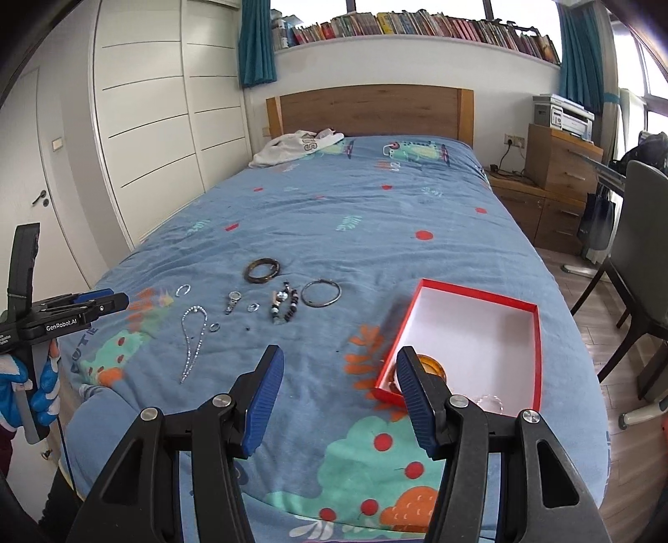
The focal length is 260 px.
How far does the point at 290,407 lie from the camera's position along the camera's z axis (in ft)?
0.97

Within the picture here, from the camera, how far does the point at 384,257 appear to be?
0.53m

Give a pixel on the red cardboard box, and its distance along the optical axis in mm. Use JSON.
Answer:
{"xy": [534, 334], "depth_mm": 297}

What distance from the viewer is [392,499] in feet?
0.64

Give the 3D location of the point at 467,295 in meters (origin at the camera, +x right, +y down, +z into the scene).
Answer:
(0.206, 0.018, 0.380)

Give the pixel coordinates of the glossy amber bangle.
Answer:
[432,363]

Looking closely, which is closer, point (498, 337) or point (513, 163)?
point (498, 337)

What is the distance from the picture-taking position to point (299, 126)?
5.705 ft

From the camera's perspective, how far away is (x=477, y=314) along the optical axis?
0.38 m

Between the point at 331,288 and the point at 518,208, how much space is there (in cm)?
154.9

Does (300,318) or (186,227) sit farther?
(186,227)

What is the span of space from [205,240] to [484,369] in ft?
2.40

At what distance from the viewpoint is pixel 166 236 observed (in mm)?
790

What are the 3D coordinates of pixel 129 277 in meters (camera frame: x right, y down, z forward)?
(-0.663, -0.023, 0.610)

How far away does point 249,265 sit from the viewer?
0.54 m

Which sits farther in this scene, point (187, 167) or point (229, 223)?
point (187, 167)

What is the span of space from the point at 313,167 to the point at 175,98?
109.0 cm

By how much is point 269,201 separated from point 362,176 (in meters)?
0.43

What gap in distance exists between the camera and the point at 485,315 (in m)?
0.37
